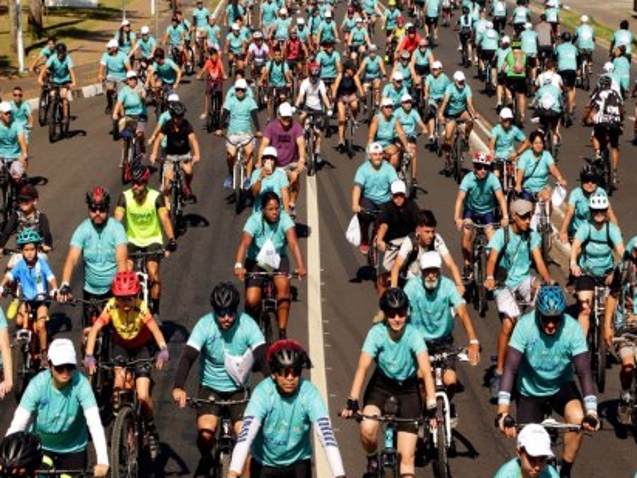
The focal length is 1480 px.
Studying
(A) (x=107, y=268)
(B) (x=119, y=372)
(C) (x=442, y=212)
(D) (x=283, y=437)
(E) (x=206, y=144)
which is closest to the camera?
(D) (x=283, y=437)

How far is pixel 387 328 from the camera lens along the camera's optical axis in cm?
1107

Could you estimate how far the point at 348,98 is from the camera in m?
29.1

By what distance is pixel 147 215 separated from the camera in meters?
16.6

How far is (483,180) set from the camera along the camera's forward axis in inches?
704

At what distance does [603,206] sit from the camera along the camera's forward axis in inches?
608

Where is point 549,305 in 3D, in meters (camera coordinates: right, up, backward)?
(1.66, -0.48, -10.67)

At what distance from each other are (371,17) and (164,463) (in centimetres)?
3553

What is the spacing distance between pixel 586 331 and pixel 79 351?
536cm

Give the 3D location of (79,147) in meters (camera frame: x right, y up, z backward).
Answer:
(-5.02, 1.92, -31.26)

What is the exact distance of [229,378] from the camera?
11.3 m

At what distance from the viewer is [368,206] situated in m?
18.9

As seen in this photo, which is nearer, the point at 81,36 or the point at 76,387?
the point at 76,387

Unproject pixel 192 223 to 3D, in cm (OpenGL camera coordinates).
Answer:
(-199, 24, -2342)

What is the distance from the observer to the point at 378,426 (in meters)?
11.2

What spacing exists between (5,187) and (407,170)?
6441 mm

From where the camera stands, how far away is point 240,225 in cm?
2336

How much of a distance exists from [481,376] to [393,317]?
16.8 feet

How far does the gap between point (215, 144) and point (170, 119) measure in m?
10.4

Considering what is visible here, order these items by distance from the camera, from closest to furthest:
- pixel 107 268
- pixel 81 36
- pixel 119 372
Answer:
pixel 119 372, pixel 107 268, pixel 81 36

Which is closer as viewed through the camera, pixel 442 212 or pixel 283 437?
pixel 283 437

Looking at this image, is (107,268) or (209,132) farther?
(209,132)

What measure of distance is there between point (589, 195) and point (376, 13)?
4114 cm
